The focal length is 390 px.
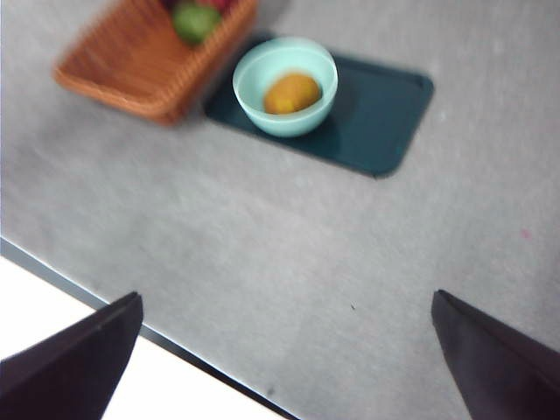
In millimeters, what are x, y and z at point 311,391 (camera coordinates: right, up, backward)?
(21, -162, -351)

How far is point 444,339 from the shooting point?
114mm

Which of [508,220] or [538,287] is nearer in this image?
[538,287]

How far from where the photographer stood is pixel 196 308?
40.2 centimetres

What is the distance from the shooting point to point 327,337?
372mm

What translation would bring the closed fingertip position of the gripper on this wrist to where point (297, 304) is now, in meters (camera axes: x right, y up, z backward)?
(0.009, -0.065, -0.268)

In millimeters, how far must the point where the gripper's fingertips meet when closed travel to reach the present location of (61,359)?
62

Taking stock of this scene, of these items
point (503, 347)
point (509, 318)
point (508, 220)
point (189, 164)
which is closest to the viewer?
point (503, 347)

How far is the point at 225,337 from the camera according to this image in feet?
1.261

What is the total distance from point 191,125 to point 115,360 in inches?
17.72

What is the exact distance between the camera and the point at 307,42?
0.571 m

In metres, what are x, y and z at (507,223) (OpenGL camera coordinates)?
(0.223, -0.015, -0.403)

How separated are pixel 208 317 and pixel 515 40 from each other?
0.517 m

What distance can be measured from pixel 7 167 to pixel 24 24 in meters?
0.320

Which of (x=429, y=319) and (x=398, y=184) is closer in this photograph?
(x=429, y=319)

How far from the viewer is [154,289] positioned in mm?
418

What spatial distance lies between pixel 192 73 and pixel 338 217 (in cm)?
24.8

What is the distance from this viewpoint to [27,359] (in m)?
0.083

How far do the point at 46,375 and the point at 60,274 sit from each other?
0.418m

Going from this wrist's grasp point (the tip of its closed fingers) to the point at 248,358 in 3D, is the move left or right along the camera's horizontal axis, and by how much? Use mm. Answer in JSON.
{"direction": "left", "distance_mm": 38}

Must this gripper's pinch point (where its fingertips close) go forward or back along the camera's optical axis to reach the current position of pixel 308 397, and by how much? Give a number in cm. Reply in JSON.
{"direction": "forward", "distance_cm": 22.6}

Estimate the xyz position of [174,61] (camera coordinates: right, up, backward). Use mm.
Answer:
(-162, 212, -571)

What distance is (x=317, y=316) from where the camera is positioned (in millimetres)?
382

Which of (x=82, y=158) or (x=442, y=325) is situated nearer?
(x=442, y=325)

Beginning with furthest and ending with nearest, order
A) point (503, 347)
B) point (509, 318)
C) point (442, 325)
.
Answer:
point (509, 318), point (442, 325), point (503, 347)

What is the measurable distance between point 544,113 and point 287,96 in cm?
30.0

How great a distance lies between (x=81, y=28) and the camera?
0.656 m
